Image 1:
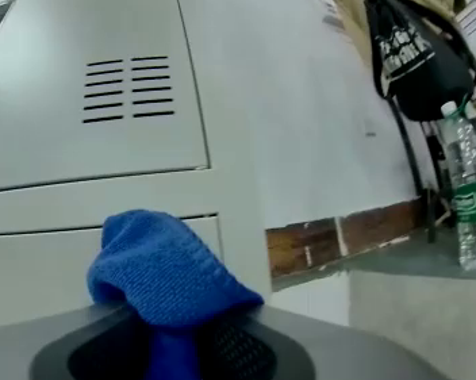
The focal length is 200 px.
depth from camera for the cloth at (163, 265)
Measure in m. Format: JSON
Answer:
{"result_m": 0.078}
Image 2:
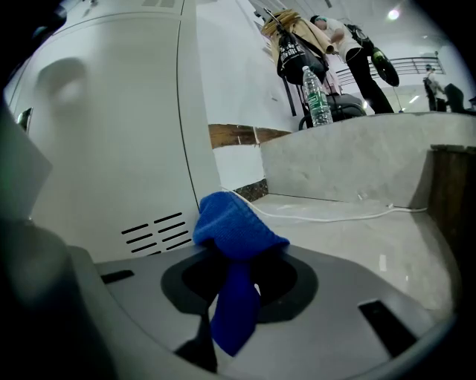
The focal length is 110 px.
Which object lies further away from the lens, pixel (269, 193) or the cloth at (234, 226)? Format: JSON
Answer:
{"result": "pixel (269, 193)"}
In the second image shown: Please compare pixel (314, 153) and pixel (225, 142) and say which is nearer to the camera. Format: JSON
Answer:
{"result": "pixel (314, 153)"}
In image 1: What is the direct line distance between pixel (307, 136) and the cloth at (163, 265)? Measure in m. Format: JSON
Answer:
{"result_m": 0.810}
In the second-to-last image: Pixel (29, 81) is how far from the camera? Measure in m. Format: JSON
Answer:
{"result_m": 0.099}
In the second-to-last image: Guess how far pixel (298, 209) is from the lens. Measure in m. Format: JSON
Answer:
{"result_m": 0.696}
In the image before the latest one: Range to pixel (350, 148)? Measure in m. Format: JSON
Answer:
{"result_m": 0.878}
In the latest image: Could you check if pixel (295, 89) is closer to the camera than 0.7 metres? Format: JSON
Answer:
{"result": false}
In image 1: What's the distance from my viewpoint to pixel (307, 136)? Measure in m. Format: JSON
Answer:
{"result_m": 0.795}
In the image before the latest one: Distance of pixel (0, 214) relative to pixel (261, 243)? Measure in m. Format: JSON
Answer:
{"result_m": 0.182}
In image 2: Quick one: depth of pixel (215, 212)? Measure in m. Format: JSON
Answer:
{"result_m": 0.097}
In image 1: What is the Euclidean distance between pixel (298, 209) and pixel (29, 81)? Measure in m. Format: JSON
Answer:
{"result_m": 0.714}
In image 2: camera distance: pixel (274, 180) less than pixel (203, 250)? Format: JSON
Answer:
{"result": false}
